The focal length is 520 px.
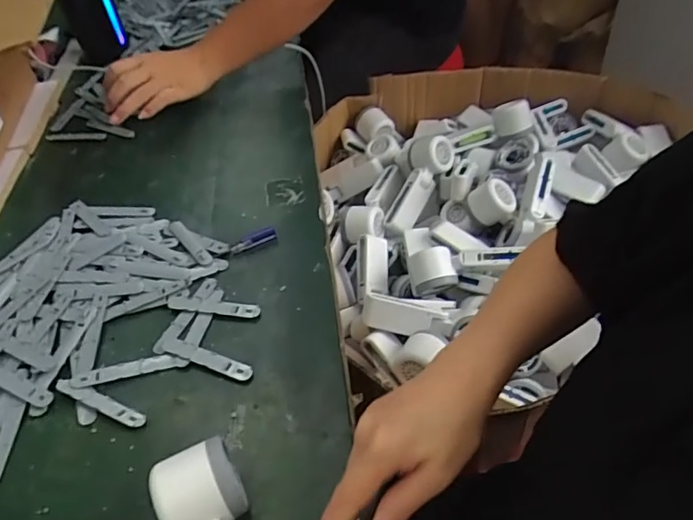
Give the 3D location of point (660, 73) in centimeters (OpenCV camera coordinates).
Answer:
(53.3, -31.6, 88.9)

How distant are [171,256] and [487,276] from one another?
0.397 metres

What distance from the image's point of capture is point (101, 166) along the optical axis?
738mm

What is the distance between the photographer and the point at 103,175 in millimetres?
711

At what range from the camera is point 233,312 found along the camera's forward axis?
52.1 cm

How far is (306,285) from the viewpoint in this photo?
21.55 inches

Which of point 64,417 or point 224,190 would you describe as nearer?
point 64,417

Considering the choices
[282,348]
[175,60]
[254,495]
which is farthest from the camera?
[175,60]

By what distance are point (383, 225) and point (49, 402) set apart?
500 millimetres

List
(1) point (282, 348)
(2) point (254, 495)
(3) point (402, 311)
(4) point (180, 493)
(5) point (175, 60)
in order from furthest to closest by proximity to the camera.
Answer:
(5) point (175, 60), (3) point (402, 311), (1) point (282, 348), (2) point (254, 495), (4) point (180, 493)

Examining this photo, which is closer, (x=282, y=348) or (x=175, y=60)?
(x=282, y=348)

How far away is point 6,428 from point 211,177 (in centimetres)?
36.4

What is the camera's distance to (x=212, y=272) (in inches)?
22.21

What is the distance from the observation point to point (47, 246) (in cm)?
60.5

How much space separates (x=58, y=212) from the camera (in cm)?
64.9

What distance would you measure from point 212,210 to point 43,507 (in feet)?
1.202

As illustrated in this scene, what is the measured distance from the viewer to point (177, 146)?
754 mm

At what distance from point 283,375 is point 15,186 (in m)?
0.489

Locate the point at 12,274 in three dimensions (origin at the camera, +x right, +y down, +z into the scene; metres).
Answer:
(-0.373, 0.016, 0.583)

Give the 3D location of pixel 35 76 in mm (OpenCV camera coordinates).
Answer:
(-524, -310, 882)

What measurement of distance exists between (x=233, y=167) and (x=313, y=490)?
43.0 cm

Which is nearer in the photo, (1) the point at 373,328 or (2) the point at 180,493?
(2) the point at 180,493

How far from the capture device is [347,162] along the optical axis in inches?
37.37
